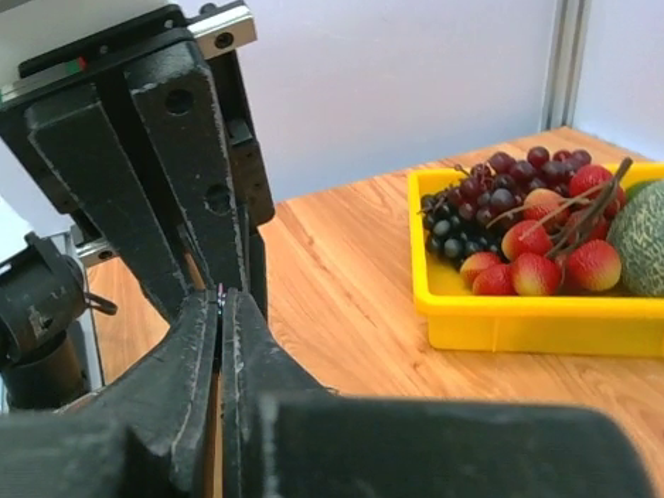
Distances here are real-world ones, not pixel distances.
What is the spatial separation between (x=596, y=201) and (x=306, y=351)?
269mm

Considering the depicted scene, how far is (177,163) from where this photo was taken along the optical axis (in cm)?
16.6

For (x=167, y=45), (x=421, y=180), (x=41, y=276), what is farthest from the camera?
(x=421, y=180)

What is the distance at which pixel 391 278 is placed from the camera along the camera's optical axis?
64.3 cm

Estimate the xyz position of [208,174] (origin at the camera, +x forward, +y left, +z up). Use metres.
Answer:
(0.171, 0.036, 0.021)

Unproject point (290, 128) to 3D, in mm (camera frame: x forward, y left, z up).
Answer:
(808, 56, 161)

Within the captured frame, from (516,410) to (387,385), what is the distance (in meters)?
0.49

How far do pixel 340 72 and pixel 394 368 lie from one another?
430mm

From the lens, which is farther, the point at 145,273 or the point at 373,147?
the point at 373,147

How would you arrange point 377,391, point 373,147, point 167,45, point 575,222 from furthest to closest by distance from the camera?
point 373,147, point 575,222, point 377,391, point 167,45

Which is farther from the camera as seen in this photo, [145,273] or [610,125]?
[610,125]

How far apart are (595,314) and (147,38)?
0.43 meters

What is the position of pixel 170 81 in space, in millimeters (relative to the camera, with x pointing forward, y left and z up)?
(153, 42, 44)

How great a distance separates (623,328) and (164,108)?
0.46m

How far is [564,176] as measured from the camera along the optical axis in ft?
2.02

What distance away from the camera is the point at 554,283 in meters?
0.53

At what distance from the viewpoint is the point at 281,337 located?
0.57 metres

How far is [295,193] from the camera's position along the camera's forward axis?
0.86 metres

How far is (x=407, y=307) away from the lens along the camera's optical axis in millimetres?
603

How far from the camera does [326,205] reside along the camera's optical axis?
0.78 m

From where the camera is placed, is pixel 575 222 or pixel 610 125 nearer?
pixel 575 222

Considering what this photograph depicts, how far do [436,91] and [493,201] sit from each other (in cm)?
32.5

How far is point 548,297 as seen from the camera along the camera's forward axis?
506 mm
